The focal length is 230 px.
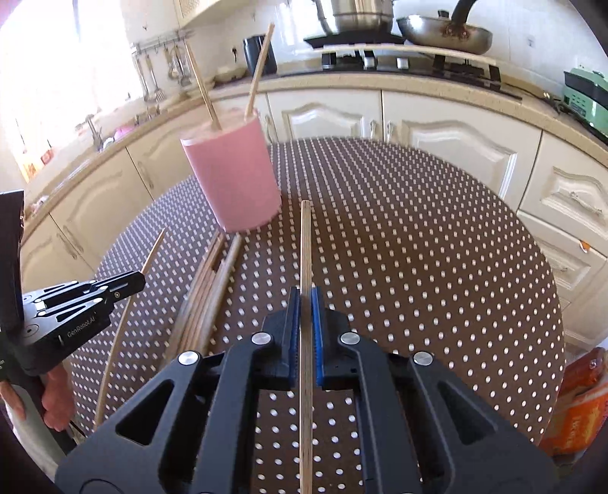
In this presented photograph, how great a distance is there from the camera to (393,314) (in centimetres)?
15.6

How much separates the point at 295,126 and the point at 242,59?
43.14 inches

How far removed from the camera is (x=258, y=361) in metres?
0.07

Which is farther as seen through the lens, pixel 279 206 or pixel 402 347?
pixel 279 206

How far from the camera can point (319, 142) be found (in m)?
0.39

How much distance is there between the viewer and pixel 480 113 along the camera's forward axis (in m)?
0.35

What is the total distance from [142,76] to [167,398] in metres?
1.67

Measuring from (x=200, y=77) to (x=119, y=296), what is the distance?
0.26m

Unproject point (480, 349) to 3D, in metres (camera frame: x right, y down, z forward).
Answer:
(0.124, 0.082, 0.116)

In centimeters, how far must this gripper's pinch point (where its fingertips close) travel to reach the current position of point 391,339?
7.0

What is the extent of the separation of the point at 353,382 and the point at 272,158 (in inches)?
14.29

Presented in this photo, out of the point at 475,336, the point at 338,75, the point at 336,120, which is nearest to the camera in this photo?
the point at 475,336

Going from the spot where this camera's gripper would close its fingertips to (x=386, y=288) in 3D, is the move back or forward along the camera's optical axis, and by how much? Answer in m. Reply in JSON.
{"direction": "forward", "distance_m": 0.043}

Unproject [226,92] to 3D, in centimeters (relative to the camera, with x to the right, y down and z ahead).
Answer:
(-32.7, -58.0, 79.6)

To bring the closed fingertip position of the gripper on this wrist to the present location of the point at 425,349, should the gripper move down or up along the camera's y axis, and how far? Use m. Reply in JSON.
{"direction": "down", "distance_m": 0.042}

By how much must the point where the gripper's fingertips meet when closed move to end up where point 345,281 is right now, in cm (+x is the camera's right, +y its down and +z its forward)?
(3.1, 0.2, 5.5)

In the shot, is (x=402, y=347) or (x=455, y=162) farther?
(x=455, y=162)

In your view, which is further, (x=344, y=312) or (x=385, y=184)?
(x=385, y=184)

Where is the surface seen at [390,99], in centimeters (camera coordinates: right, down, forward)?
(20.7, -32.9, 47.7)

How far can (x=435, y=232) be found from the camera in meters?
0.20

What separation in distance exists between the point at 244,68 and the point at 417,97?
4.328 feet

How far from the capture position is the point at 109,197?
68.6 centimetres

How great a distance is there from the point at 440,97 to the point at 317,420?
0.59m

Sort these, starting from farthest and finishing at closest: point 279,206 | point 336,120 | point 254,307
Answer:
1. point 336,120
2. point 279,206
3. point 254,307

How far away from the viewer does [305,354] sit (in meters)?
0.11

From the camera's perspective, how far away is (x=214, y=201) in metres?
0.23

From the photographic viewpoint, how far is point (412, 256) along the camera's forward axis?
189 mm
